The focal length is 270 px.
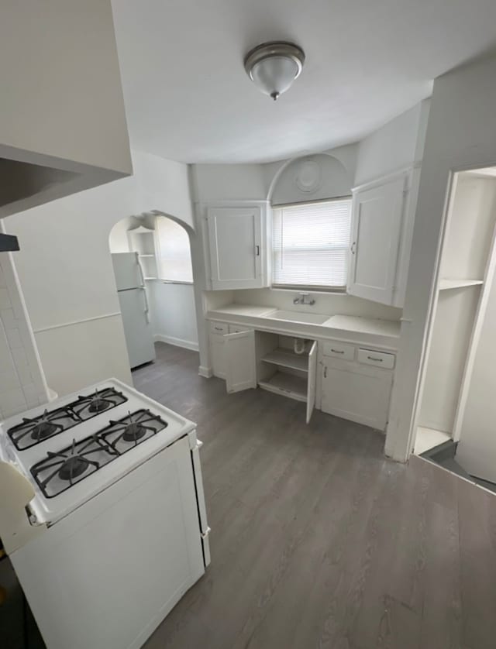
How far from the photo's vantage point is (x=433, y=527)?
167cm

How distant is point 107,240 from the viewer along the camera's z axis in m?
2.39

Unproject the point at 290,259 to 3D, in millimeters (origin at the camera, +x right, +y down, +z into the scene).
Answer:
(510, -791, 3258)

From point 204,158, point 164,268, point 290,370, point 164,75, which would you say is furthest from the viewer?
point 164,268

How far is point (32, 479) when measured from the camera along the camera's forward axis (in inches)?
36.9

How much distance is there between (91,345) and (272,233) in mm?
2294

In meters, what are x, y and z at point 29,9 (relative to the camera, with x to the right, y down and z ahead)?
(-0.36, -0.52, 0.45)

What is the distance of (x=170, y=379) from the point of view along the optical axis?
11.9 ft

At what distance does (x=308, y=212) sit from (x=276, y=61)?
6.05 ft

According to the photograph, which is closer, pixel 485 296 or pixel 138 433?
pixel 138 433

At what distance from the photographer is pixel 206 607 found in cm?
131

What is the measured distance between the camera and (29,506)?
814 mm

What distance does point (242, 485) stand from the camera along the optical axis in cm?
198

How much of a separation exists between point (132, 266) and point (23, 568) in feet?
11.5

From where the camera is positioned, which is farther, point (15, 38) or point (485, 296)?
point (485, 296)

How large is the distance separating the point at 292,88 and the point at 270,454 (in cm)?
256

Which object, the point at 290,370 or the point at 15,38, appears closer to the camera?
the point at 15,38

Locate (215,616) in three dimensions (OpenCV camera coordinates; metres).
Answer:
(-0.15, 1.39, 1.28)

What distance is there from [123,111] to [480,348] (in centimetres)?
296

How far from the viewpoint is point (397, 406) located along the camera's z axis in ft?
6.73

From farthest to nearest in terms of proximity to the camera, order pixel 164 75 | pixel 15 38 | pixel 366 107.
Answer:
pixel 366 107, pixel 164 75, pixel 15 38

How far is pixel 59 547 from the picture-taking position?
2.67ft

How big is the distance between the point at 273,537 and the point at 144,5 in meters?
2.59
